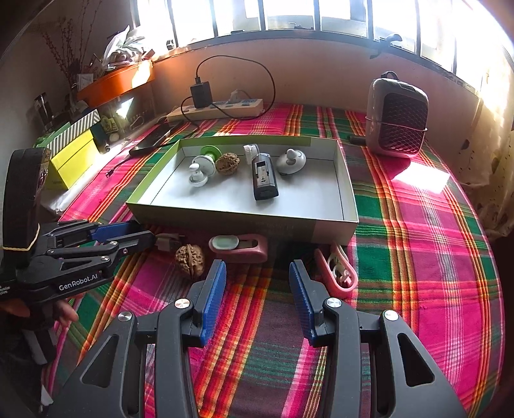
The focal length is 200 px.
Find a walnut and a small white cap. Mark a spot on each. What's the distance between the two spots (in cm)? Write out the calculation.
Walnut: at (190, 259), depth ≈ 15.4 cm
Small white cap: at (251, 150), depth ≈ 25.2 cm
Difference across the image ≈ 13.1 cm
Depth difference = 25.2 − 15.4 = 9.8 cm
Distance = √(difference across the image² + depth difference²) = √(13.1² + 9.8²) = 16.4 cm
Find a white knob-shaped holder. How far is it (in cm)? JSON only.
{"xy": [196, 170], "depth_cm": 24.0}
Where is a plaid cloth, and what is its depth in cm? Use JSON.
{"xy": [417, 225], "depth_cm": 17.7}
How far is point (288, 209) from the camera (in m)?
0.211
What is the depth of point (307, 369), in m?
0.107
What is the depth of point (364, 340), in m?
0.063
